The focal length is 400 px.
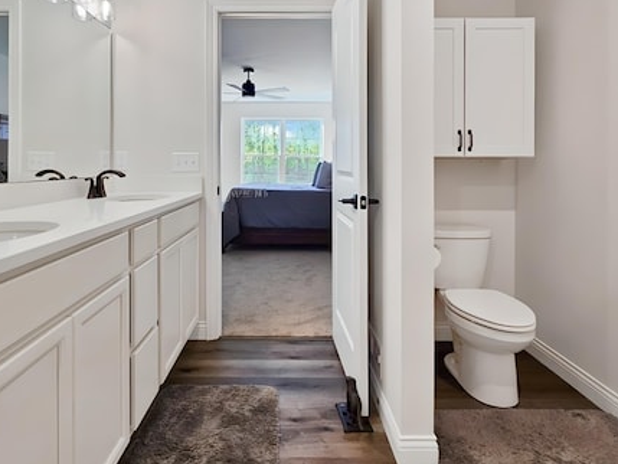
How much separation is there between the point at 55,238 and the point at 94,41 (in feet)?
5.97

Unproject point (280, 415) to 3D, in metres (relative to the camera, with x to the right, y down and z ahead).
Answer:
(-0.13, 0.77, 1.82)

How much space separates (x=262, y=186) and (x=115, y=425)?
4.44 m

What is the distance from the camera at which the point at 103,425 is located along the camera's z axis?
1.17 metres

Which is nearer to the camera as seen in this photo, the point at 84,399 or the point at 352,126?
the point at 84,399

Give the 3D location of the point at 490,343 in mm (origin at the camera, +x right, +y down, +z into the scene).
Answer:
(775, 469, 1872)

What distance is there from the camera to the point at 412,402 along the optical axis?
1.56 metres

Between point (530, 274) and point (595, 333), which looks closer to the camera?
point (595, 333)

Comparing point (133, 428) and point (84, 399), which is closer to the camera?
point (84, 399)

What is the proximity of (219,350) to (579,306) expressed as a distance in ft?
6.21

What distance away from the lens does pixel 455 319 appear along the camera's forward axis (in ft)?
6.44

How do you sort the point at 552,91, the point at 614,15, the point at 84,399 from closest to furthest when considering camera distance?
the point at 84,399
the point at 614,15
the point at 552,91

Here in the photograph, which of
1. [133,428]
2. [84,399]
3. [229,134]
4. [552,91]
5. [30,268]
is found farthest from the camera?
[229,134]

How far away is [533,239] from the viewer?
7.87 feet

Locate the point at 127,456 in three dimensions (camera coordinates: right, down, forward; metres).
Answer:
(-0.67, 0.80, 1.51)

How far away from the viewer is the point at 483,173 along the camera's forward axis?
2468 millimetres

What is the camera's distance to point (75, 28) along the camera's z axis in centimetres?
196

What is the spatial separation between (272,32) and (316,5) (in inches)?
69.0

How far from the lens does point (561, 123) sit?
2130 mm

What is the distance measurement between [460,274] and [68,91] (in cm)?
229

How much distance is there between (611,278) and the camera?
6.29ft

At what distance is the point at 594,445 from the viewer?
172 cm

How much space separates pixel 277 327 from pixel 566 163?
191 centimetres
